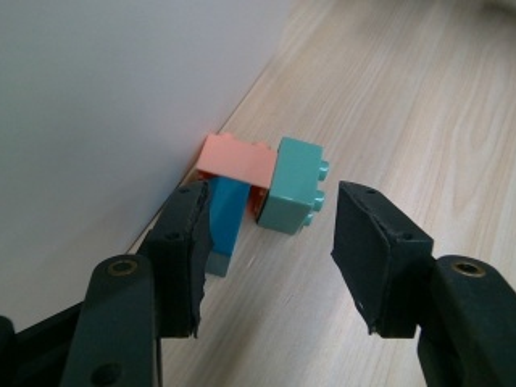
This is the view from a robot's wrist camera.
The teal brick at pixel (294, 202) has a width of 0.023 metres.
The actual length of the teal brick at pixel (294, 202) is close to 0.042 metres.
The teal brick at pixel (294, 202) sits 0.144 metres from the camera.
